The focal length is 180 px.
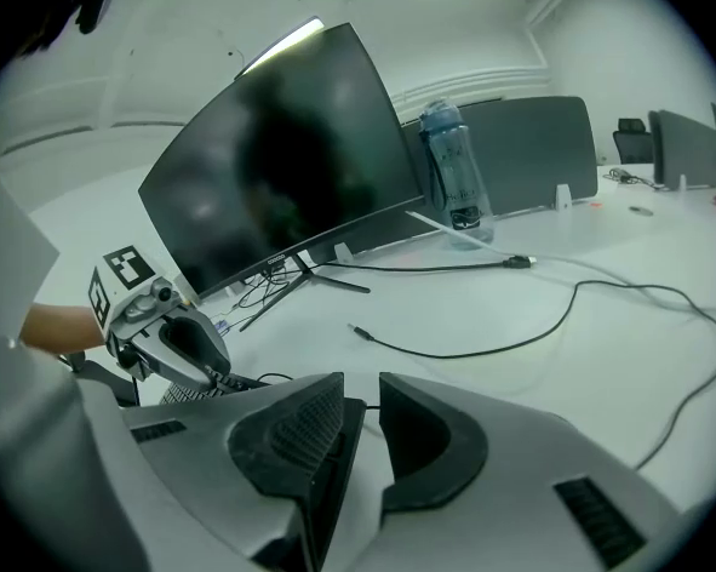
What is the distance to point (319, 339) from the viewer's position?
25.5cm

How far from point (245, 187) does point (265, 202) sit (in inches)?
2.08

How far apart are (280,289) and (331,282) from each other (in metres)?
0.239

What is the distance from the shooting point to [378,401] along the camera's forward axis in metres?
0.143

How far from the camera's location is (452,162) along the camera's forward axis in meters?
0.231

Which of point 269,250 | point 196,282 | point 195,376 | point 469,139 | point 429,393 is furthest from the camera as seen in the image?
point 196,282

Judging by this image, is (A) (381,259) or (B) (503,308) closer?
(B) (503,308)

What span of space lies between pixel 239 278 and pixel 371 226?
0.349 metres

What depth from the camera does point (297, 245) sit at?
13.61 inches

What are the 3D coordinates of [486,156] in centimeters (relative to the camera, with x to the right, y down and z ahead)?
(26.7, -26.7, 28.4)

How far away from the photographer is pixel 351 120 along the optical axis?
0.234m

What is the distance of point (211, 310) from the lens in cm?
74.7

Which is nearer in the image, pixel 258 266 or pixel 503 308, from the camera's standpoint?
pixel 503 308

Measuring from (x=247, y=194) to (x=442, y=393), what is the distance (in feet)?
1.331

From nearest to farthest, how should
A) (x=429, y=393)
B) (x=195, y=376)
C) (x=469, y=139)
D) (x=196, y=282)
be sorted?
1. (x=429, y=393)
2. (x=195, y=376)
3. (x=469, y=139)
4. (x=196, y=282)

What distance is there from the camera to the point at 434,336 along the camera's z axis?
179mm

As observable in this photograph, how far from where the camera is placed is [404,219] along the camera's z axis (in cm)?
42.3

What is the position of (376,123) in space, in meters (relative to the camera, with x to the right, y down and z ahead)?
(0.030, -0.263, 0.235)

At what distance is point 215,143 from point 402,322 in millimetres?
458

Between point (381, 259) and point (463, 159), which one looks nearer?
point (463, 159)

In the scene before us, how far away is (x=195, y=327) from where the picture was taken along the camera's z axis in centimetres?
18.7

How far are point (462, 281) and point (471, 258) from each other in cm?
6.9

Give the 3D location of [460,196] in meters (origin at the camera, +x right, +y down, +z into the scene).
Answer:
(0.164, -0.142, 0.251)
